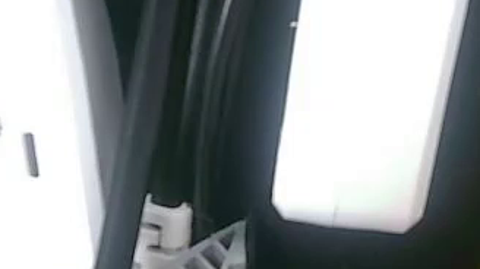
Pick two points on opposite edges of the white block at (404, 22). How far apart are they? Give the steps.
Actual size ≈ 2.0 cm
Endpoints: (300, 4), (461, 32)
Size in pixels = sqrt((461 - 300)^2 + (32 - 4)^2) = 163 px
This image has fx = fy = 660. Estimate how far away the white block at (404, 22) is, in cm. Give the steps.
Depth = focal length * actual size / size in pixels = 660 * 2.0 / 163 = 8.1 cm
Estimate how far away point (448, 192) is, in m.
0.12
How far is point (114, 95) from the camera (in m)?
0.10
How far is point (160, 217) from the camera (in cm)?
11.3
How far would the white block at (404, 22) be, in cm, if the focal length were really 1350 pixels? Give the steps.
Depth = focal length * actual size / size in pixels = 1350 * 2.0 / 163 = 16.6 cm
